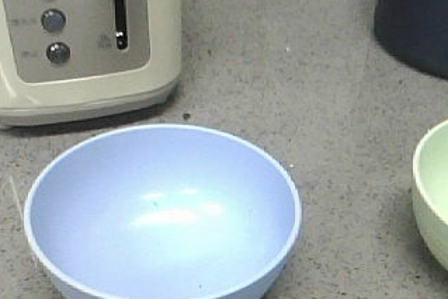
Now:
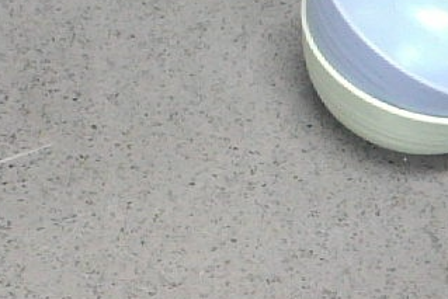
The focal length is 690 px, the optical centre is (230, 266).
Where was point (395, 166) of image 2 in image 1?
out of view
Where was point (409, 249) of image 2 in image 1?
out of view
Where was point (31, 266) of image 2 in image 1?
out of view
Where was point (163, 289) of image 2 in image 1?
out of view
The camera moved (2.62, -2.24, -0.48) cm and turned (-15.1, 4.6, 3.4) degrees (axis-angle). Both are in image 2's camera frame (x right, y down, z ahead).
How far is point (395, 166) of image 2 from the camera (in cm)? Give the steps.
Same point in image 1: out of view, so can't triangulate
Depth by eye ≈ 37.0 cm
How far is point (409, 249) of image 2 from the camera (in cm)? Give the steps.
Same point in image 1: out of view, so can't triangulate
Depth by eye ≈ 34.5 cm
